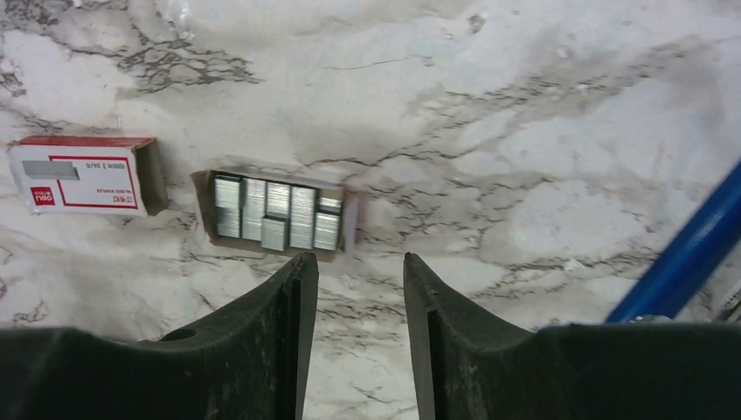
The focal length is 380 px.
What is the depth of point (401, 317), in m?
0.23
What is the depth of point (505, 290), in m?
0.21
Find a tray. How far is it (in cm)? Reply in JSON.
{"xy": [274, 214], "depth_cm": 20.1}
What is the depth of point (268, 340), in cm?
7.9
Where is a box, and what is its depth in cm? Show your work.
Position in the image: (82, 175)
Opposite edges: (86, 212), (88, 136)
Apparent size = sqrt((88 - 86)^2 + (212 - 136)^2) = 76 px
Actual size ≈ 3.9 cm
Distance from the camera = focal length * actual size / apparent size = 380 * 3.9 / 76 = 19.5 cm
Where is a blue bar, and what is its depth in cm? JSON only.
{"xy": [690, 254], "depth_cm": 18.9}
